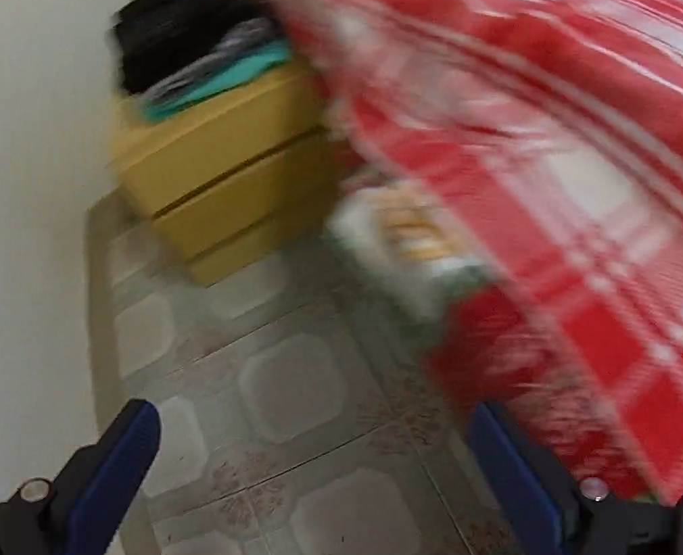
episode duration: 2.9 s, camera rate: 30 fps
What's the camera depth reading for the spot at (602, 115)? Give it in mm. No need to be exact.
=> 150 millimeters
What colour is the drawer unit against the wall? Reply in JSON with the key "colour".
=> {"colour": "yellow"}
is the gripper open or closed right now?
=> The gripper is open.
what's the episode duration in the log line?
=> The episode duration is 2.9 s.
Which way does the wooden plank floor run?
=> It's tiled, not wooden planks.
